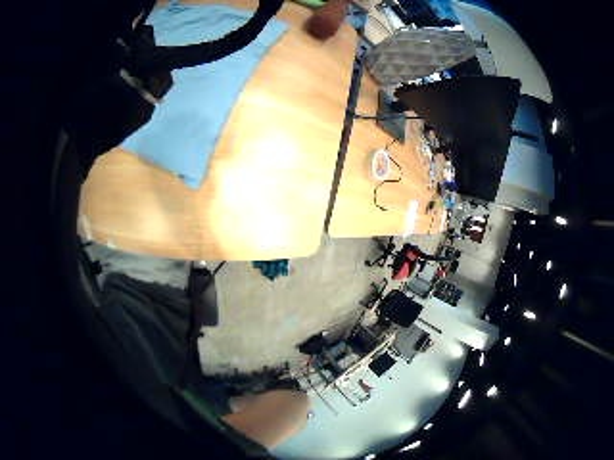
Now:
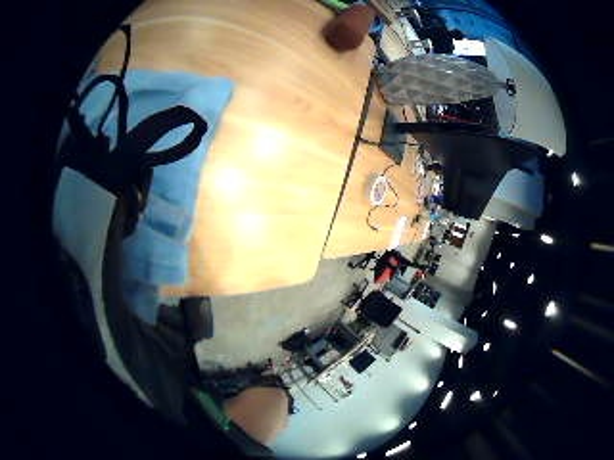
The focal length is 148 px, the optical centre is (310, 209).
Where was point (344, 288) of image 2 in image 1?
[362, 288]
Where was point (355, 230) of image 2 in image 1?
[362, 210]
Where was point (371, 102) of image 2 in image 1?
[361, 82]
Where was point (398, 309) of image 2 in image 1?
[418, 307]
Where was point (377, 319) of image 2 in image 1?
[397, 318]
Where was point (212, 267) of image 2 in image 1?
[212, 225]
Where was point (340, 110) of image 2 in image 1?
[329, 86]
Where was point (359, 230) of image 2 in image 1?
[367, 210]
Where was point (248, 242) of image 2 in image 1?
[247, 201]
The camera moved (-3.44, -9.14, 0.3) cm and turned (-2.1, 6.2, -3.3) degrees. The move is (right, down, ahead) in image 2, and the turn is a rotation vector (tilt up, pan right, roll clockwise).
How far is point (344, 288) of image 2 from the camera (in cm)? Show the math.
In image 1: (362, 288)
Lens distortion: too large to triangulate
Depth ~ 219.1 cm
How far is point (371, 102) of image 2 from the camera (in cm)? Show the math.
In image 1: (361, 82)
Lens distortion: too large to triangulate
Depth ~ 37.5 cm
